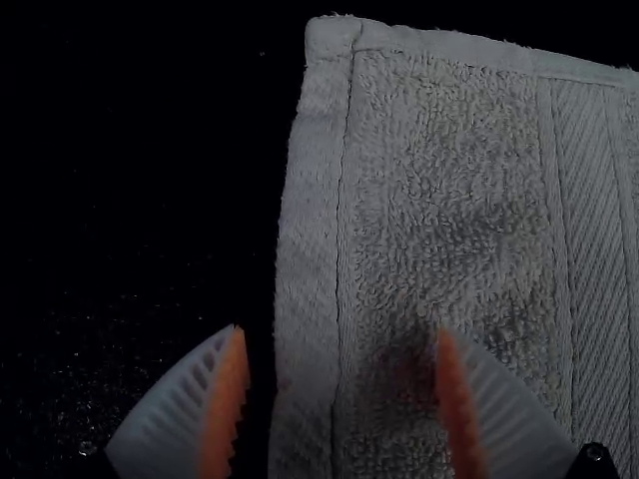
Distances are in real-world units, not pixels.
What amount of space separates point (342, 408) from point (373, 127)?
2.51 inches

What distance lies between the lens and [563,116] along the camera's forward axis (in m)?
0.13

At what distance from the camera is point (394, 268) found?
11.9 centimetres

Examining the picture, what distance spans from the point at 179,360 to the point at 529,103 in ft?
0.35

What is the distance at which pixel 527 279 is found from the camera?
0.395 ft

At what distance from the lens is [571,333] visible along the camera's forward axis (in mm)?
118

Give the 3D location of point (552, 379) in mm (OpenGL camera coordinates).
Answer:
(47, -30, -116)

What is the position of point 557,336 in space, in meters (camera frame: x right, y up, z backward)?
(0.048, -0.020, -0.118)

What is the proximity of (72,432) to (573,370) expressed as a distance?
0.12 m

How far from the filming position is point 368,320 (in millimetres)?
116

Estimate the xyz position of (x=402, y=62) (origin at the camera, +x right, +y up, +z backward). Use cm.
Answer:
(1.4, 4.7, -13.0)

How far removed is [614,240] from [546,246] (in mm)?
20

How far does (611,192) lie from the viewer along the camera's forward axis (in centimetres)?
12.7

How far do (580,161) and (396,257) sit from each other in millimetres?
56

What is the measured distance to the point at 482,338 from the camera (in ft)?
0.38

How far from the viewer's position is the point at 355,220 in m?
0.12

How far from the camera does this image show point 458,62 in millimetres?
132

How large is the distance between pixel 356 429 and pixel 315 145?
6.4cm
